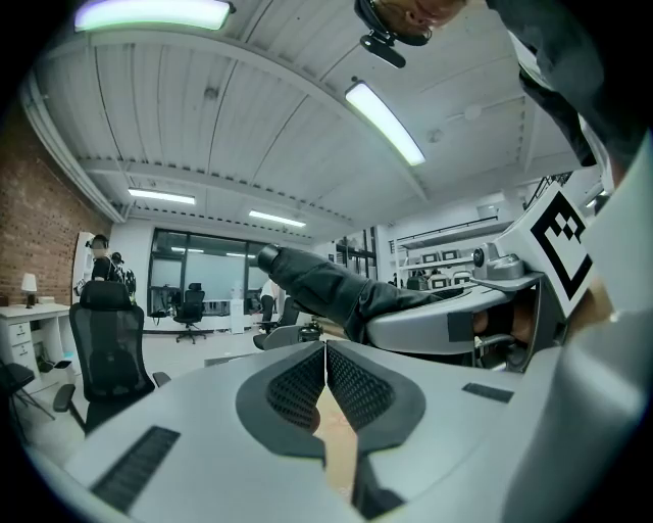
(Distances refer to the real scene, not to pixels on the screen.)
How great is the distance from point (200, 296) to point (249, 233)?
2241mm

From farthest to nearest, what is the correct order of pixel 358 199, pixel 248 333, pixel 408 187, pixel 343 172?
1. pixel 248 333
2. pixel 358 199
3. pixel 408 187
4. pixel 343 172

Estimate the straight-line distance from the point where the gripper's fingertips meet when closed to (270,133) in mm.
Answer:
2237

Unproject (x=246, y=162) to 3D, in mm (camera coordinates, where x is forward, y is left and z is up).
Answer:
(1906, 1177, 1494)

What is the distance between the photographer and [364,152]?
1.853m

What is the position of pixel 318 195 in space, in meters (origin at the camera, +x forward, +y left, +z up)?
(2.928, 0.135, 1.355)

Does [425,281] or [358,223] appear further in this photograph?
[358,223]

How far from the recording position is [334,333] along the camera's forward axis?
356.2cm

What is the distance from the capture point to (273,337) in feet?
4.054

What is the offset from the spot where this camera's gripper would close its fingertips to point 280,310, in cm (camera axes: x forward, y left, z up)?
(442.7, 141.1, -138.9)

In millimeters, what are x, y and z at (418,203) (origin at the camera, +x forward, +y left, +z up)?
(2824, -1951, 1248)

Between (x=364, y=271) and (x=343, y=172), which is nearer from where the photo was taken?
(x=343, y=172)

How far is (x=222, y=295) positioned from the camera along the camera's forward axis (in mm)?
3742

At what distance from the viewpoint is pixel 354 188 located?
106.37 inches

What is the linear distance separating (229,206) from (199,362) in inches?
123.30

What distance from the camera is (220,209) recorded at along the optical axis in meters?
3.142

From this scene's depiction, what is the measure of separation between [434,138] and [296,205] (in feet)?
8.390

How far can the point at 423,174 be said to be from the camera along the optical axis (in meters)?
2.145

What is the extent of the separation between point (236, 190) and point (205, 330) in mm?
3390

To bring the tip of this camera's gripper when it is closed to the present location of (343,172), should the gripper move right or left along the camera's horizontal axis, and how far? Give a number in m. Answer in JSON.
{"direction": "right", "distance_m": 0.278}

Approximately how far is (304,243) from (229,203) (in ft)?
9.436

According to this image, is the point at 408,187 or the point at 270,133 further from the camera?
the point at 408,187

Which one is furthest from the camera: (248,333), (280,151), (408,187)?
(248,333)

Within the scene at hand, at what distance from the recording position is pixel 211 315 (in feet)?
11.305

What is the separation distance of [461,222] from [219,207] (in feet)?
24.870

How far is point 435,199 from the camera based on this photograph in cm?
262.1

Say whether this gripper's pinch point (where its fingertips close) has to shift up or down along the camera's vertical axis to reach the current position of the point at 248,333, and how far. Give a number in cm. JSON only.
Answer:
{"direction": "down", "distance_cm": 174.2}
